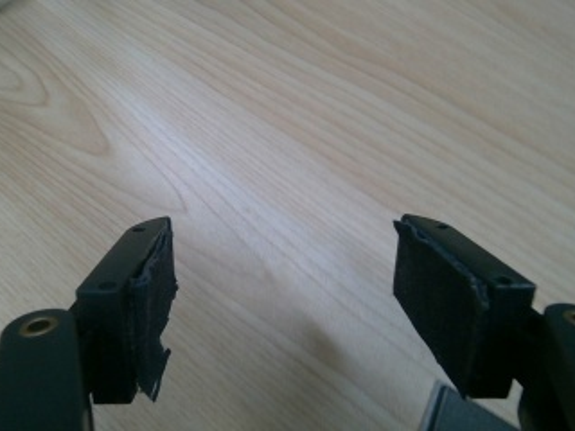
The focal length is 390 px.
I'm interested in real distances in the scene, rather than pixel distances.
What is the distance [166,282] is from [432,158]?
0.439 feet

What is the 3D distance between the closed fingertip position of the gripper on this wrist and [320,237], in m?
0.036

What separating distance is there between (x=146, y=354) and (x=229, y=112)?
0.395 ft

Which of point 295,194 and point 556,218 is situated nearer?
point 295,194

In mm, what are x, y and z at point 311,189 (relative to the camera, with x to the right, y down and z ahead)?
(9, -10, 156)

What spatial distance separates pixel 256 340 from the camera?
0.123 meters

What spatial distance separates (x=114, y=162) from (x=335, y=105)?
0.330 feet

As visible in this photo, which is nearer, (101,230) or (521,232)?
(101,230)

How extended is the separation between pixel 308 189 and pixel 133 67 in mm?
97

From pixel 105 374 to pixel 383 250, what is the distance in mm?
108

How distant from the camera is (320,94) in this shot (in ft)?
0.604

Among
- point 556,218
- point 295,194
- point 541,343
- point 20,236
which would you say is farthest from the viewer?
point 556,218

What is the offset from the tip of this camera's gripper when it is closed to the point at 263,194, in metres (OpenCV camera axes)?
(-0.008, -0.014, 0.037)

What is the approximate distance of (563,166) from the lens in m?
0.191

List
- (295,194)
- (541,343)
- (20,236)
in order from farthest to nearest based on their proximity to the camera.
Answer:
(295,194) → (20,236) → (541,343)

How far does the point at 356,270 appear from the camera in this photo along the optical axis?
0.466 feet

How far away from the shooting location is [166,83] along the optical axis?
169 millimetres

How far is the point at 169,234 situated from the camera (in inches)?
3.61

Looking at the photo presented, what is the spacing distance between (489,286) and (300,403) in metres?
0.071

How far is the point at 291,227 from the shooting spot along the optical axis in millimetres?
146

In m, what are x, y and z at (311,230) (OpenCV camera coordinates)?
(0.009, 0.006, 0.146)

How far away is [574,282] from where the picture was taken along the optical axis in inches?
6.23

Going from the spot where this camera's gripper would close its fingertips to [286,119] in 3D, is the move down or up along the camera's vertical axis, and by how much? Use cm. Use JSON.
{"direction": "up", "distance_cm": 4.9}

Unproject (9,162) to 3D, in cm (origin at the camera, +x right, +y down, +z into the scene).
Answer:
(-10.3, -2.0, 13.5)

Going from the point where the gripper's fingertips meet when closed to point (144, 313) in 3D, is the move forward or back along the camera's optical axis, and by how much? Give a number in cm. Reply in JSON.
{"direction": "back", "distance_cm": 4.4}

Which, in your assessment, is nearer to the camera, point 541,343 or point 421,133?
point 541,343

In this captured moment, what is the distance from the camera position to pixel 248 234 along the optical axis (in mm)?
140
